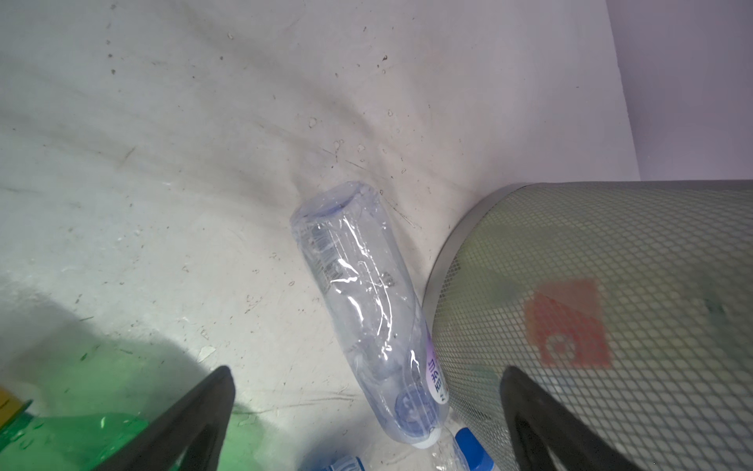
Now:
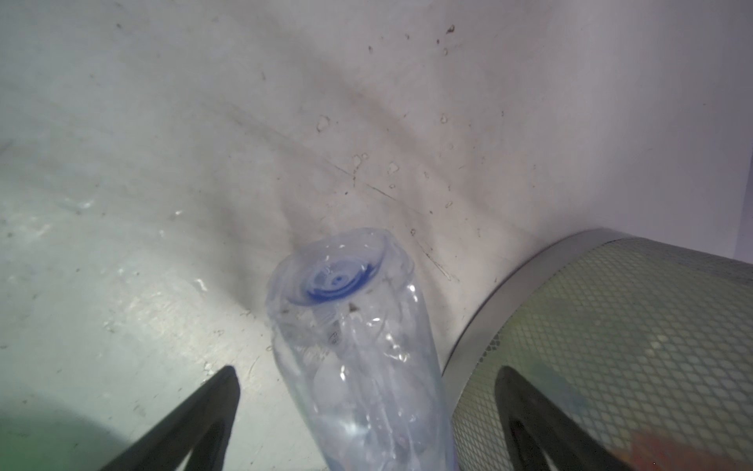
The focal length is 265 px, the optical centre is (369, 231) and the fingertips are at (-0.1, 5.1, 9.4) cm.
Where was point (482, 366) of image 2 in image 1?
[448, 286]
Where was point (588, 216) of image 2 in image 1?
[510, 174]
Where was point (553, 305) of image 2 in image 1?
[487, 231]
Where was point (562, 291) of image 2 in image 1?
[492, 221]
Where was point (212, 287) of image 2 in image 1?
[250, 237]
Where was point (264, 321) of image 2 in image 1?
[285, 261]
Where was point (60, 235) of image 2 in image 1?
[158, 204]
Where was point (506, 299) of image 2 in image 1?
[457, 236]
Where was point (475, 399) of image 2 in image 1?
[446, 312]
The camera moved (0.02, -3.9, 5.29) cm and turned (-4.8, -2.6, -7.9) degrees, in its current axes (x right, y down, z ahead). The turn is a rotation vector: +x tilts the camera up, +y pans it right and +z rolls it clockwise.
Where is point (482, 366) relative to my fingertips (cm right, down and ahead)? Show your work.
Match in image 1: (448, 286)
Lens distortion: small
With the camera's turn undone = (448, 286) rotated by (4.8, 2.6, 7.9) degrees = (453, 275)
Shift in y = 275 - 366 = -91 px
Pixels from centre = 275 - 231 = 44 px
Depth = (focal length × move down - pixels from centre × move ahead) / shift = (265 × (-3.9) - 44 × 5.29) / (-91) = (-1033.5 - 232.76) / (-91) = -1266.26 / (-91) = 13.9 cm
Right of the camera ≈ 5.9 cm
Down from the camera ≈ 6.6 cm
From the fingertips = (right, down, depth) - fingertips = (5.9, 6.6, 13.9) - (-0.1, 5.1, 9.4) = (6.0, 1.5, 4.5) cm
Between the fingers? no
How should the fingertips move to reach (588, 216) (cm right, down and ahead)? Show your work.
Match in image 1: (510, 174)
Lens distortion: small
With the camera's turn undone = (510, 174) rotated by (4.8, 2.6, 7.9) degrees = (537, 170)
Shift in x = 537 - 588 = -51 px
Pixels from centre = 537 - 369 = 168 px
Depth = (focal length × move right - pixels from centre × move ahead) / shift = (265 × 0.02 - 168 × 5.29) / (-51) = (5.3 - 888.72) / (-51) = -883.42 / (-51) = 17.3 cm
Right of the camera = (x - centre x) × depth / focal length = (588 - 369) × 17.3 / 265 = 14.3 cm
Down from the camera = (y - centre y) × depth / focal length = (216 - 231) × 17.3 / 265 = -1.0 cm
From the fingertips = (right, down, depth) - fingertips = (14.3, -1.0, 17.3) - (-0.1, 5.1, 9.4) = (14.4, -6.1, 7.9) cm
Between the fingers? no
